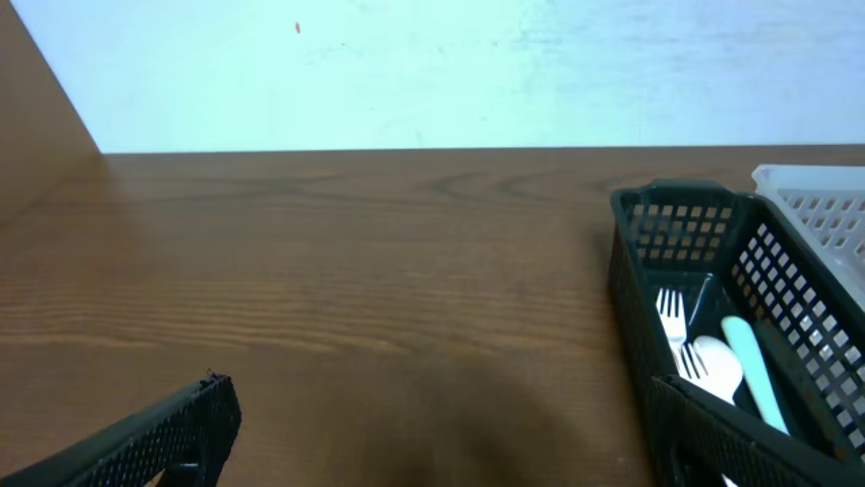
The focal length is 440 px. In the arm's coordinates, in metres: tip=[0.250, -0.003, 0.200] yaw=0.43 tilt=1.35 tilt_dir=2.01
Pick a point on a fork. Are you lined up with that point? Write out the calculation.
Fork: at (671, 303)
Going straight down, the gripper lands: below the image
Error right in the image ≈ 0.199 m
Error up in the image ≈ 0.210 m
Image right, in the arm's axes = (cos(yaw), sin(yaw)) = (cos(0.43), sin(0.43)) = (0.909, 0.417)
Image up, in the arm's axes = (-sin(yaw), cos(yaw)) = (-0.417, 0.909)
Move = error right × image right + error up × image up = 0.199 × (0.909, 0.417) + 0.210 × (-0.417, 0.909) = (0.093, 0.274) m
New position = tip + move = (0.250, -0.003) + (0.093, 0.274) = (0.343, 0.271) m
Distance to move = √(0.093² + 0.274²) = 0.289 m
Lined up (within 0.02 m)? 0.289 ≥ 0.02, so no
